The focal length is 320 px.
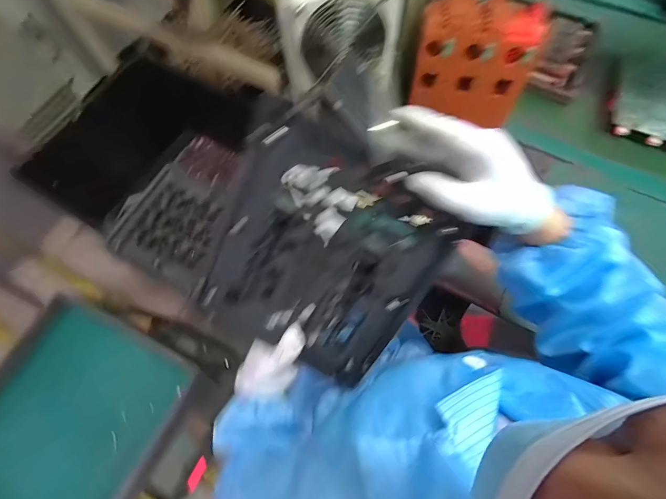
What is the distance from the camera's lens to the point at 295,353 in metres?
0.377

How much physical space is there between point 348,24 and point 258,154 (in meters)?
0.226

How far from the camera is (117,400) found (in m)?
0.700

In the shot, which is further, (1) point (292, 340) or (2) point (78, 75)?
(2) point (78, 75)

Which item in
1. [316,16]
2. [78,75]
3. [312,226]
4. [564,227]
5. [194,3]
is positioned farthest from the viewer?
[78,75]

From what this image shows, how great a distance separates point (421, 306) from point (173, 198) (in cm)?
91.8

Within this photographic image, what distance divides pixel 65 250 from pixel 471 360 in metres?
1.489

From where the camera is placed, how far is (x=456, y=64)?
0.439 meters

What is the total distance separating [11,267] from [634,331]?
2.037 meters

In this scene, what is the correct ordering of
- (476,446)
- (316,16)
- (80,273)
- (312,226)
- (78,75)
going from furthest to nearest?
(78,75) → (80,273) → (316,16) → (312,226) → (476,446)

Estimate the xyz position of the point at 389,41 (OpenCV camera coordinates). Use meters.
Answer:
(0.074, -0.273, 0.417)

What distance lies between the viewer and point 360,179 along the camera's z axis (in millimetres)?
310

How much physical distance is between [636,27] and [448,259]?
77.3 centimetres

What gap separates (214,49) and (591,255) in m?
0.939

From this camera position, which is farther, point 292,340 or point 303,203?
point 292,340

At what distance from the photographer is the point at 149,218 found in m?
0.704

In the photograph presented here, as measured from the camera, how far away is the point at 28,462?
553mm

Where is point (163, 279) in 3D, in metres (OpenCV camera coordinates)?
(-0.366, 0.064, 0.684)

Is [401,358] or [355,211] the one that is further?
[401,358]

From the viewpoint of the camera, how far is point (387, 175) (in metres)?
0.298

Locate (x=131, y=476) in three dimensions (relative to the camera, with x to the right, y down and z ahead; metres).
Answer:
(-0.405, 0.455, 0.638)

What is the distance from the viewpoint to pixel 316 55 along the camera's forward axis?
0.420 metres

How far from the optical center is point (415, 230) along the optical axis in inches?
12.74
